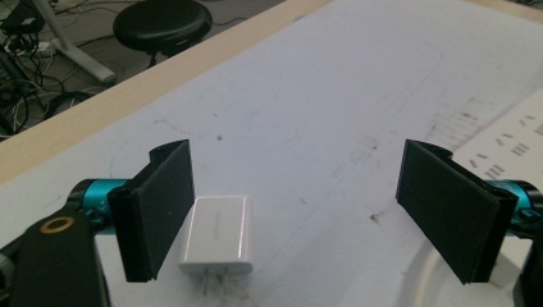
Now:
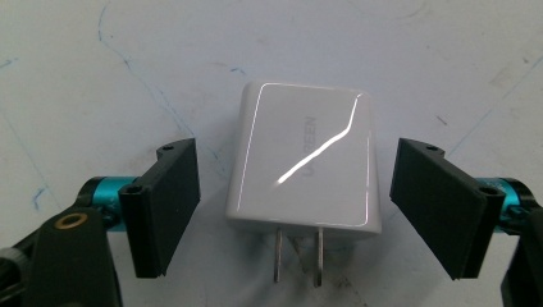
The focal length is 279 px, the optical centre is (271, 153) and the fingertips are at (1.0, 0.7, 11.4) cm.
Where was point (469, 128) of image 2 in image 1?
[318, 203]
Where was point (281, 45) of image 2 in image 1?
[214, 168]
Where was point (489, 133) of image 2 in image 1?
[329, 205]
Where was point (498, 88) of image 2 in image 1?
[335, 178]
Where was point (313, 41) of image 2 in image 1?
[232, 164]
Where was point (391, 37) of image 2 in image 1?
[277, 156]
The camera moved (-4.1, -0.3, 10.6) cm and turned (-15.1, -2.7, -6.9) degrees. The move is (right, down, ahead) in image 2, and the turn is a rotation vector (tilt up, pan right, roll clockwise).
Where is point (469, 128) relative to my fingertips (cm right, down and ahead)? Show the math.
Same point in image 1: (318, 203)
Lens distortion: small
Corrected for the turn = (318, 203) rotated by (15.1, 2.7, 6.9) degrees = (329, 135)
Parallax in x = 329 - 469 = -140 px
Pixels from centre = 329 - 271 = 58 px
Depth = (focal length * move right - pixels from centre * move ahead) / parallax = (279 * (-4.1) - 58 * 10.6) / (-140) = (-1143.9 - 614.8) / (-140) = -1758.7 / (-140) = 12.6 cm
Right of the camera = (x - centre x) * depth / focal length = (469 - 271) * 12.6 / 279 = 8.9 cm
Down from the camera = (y - centre y) * depth / focal length = (128 - 153) * 12.6 / 279 = -1.1 cm
Offset = (right, down, depth) - fingertips = (8.9, -1.1, 12.6) - (1.0, 0.7, 11.4) = (7.9, -1.8, 1.2) cm
If I closed now, would that point be between the fingertips? no
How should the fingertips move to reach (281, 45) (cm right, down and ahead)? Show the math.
Same point in image 1: (214, 168)
Lens distortion: small
Corrected for the turn = (214, 168) rotated by (15.1, 2.7, 6.9) degrees = (230, 88)
Parallax in x = 230 - 281 = -51 px
Pixels from centre = 230 - 271 = -41 px
Depth = (focal length * move right - pixels from centre * move ahead) / parallax = (279 * (-4.1) - (-41) * 10.6) / (-51) = (-1143.9 - (-434.6)) / (-51) = -709.3 / (-51) = 13.9 cm
Right of the camera = (x - centre x) * depth / focal length = (281 - 271) * 13.9 / 279 = 0.5 cm
Down from the camera = (y - centre y) * depth / focal length = (45 - 153) * 13.9 / 279 = -5.4 cm
Offset = (right, down, depth) - fingertips = (0.5, -5.4, 13.9) - (1.0, 0.7, 11.4) = (-0.5, -6.1, 2.5) cm
If I closed now, would that point be between the fingertips? no
